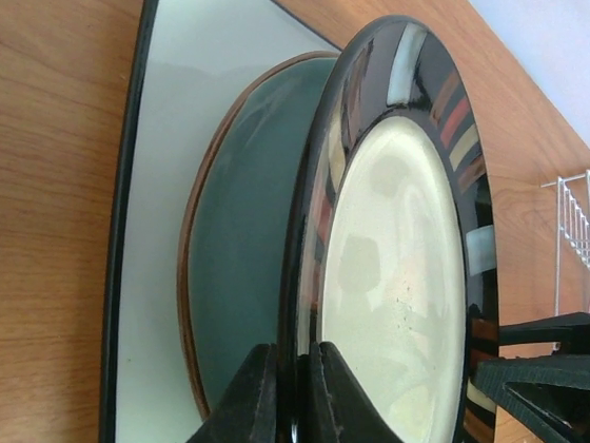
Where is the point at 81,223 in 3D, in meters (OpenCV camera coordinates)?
(-0.068, 0.000, 0.130)

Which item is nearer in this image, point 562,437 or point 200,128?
point 200,128

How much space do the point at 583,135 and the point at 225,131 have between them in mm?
775

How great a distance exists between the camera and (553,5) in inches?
16.61

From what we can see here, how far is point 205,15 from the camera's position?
15.6 cm

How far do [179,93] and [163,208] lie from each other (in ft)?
0.138

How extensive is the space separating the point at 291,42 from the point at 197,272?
116 millimetres

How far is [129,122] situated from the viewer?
0.432 feet

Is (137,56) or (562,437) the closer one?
(137,56)

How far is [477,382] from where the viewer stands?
0.726 ft

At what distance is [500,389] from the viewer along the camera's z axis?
0.712ft

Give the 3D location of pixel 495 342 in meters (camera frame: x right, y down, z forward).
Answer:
(0.116, 0.070, 0.240)

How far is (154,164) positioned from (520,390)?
211 millimetres

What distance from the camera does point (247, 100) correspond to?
0.162m

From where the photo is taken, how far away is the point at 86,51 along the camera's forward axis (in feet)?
0.445

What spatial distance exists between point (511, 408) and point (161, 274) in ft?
0.636

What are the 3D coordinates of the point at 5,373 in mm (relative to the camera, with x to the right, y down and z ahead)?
(-80, 42, 112)

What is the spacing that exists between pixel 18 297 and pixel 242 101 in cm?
10.2

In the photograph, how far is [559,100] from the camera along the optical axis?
1.991 feet

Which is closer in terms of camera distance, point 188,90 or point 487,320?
point 188,90

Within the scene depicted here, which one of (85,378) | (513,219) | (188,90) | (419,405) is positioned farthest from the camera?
(513,219)

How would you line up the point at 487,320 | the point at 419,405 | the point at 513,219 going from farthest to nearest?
the point at 513,219 → the point at 487,320 → the point at 419,405

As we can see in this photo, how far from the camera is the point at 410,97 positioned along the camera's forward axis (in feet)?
0.549
